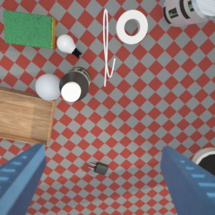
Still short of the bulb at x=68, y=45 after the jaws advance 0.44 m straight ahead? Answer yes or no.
No

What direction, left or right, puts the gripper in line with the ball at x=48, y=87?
Left

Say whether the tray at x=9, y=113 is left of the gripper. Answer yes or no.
Yes

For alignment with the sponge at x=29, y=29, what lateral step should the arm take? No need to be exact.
0.14 m left

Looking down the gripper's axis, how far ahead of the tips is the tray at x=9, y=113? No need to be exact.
About 0.30 m

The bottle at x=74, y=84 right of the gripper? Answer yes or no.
No

